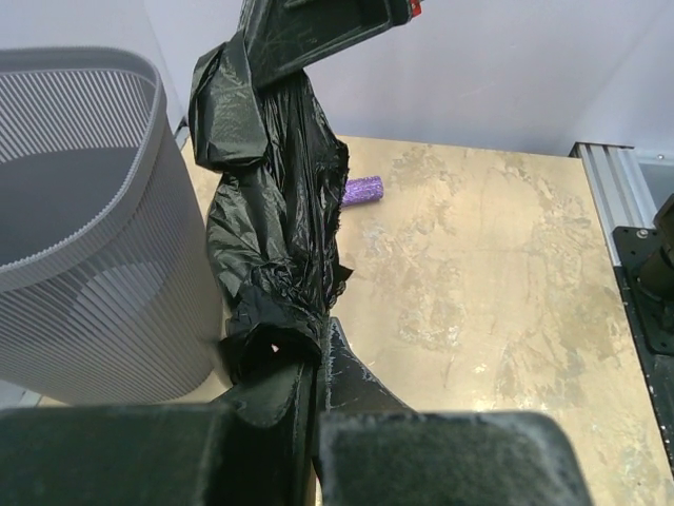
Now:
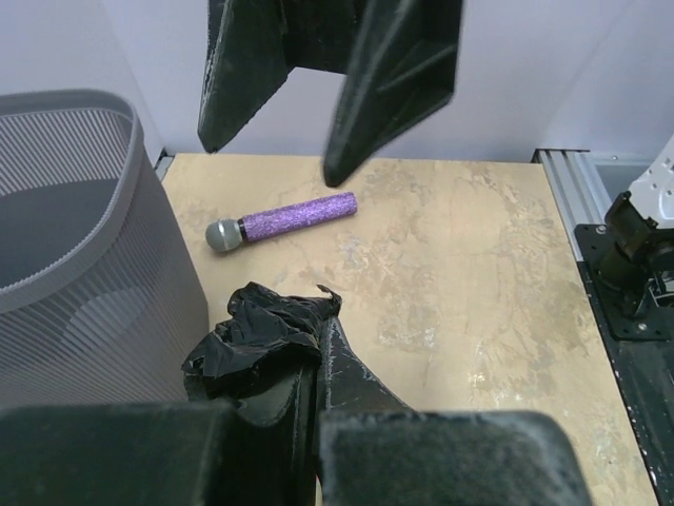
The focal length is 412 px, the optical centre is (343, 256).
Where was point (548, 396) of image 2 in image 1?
[575, 408]
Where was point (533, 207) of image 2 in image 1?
[569, 204]
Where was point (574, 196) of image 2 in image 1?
[614, 196]
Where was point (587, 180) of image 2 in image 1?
[629, 179]
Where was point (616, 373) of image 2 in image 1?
[650, 389]
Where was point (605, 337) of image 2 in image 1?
[640, 350]
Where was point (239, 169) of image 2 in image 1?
hidden
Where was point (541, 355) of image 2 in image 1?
[570, 364]
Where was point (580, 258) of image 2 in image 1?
[618, 263]
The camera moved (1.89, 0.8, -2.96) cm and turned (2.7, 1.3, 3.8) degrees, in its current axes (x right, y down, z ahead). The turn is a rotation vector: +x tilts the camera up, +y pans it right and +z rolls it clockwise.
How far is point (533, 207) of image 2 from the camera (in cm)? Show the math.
Match in image 1: (569, 204)
Lens distortion: small
Corrected for the turn = (569, 204) rotated by (-2.7, -1.3, -3.8) degrees = (553, 210)
Parallax in x = 553 − 533 = 20 px
Pixels from centre = 553 − 343 = 210 px
Depth = (focal length × move right − pixels from centre × move ahead) / parallax = (412 × 1.89 − 210 × (-2.96)) / 20 = (778.68 − (-621.6)) / 20 = 1400.28 / 20 = 70.0 cm
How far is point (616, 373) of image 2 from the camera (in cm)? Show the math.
Match in image 1: (650, 389)
Lens distortion: small
Corrected for the turn = (650, 389) rotated by (-2.7, -1.3, -3.8) degrees = (649, 388)
Parallax in x = 649 − 616 = 33 px
Pixels from centre = 649 − 343 = 306 px
Depth = (focal length × move right − pixels from centre × move ahead) / parallax = (412 × 1.89 − 306 × (-2.96)) / 33 = (778.68 − (-905.76)) / 33 = 1684.44 / 33 = 51.0 cm
